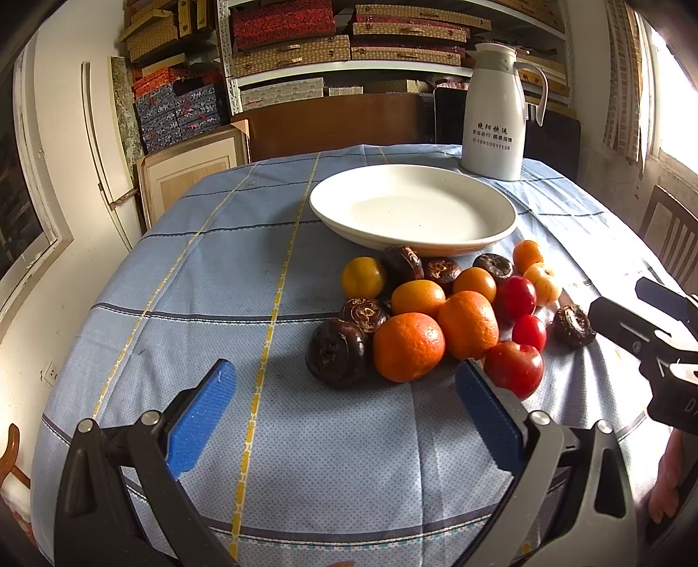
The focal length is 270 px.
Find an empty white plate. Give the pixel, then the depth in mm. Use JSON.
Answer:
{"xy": [501, 218], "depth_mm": 280}

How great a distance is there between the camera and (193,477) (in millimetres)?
115

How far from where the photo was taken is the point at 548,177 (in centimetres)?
45.6

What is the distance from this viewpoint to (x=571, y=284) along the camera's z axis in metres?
0.21

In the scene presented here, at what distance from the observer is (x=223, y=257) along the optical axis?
0.30m

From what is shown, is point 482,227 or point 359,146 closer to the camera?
point 482,227

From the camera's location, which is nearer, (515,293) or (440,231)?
(515,293)

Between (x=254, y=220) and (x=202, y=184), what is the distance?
315 millimetres

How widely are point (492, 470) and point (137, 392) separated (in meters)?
0.26

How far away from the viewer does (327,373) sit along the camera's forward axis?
15.6 cm

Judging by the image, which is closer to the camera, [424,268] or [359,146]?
[424,268]

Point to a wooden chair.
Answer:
(674, 235)

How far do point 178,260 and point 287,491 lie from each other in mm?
302

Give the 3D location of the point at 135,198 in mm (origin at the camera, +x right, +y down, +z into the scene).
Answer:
(-1137, -483, 1066)

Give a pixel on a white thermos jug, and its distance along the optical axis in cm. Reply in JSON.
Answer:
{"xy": [495, 113], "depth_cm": 37.3}

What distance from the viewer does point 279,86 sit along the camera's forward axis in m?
0.96

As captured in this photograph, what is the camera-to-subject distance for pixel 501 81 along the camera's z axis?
0.33 metres

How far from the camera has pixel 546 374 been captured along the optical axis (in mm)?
150

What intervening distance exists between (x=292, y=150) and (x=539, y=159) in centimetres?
128.1

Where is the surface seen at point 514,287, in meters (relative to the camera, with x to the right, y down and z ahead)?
(0.132, 0.000, 0.180)
